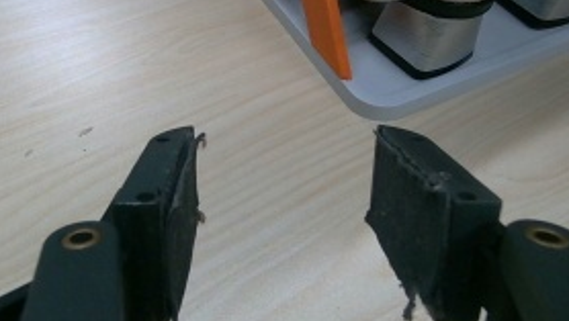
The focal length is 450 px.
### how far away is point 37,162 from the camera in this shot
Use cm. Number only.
23.6

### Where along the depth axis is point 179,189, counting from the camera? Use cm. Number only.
8.0

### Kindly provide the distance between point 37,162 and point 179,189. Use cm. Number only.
19.5

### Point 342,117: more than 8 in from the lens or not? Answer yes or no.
Yes

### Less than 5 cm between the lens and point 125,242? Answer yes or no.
No

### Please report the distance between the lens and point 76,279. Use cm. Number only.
6.0

